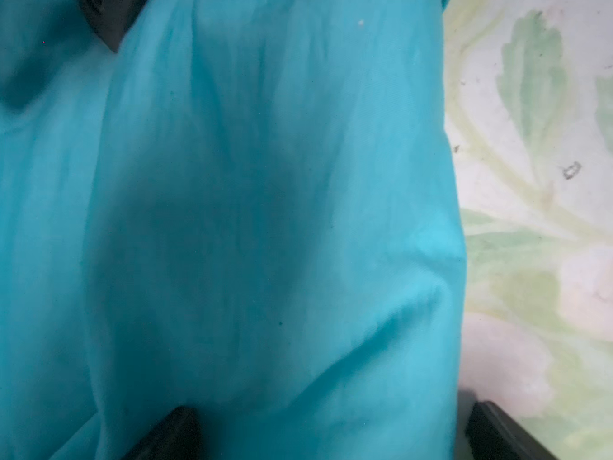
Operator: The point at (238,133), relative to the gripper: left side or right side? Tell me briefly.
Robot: Left.
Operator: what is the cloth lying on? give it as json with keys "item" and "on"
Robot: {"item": "cloth", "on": "pale surface with a leaf pattern"}
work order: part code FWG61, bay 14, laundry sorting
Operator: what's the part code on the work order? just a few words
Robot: part code FWG61
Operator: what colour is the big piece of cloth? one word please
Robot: turquoise
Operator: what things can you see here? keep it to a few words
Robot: some fabric, a leaf-patterned surface, dark gripper tips
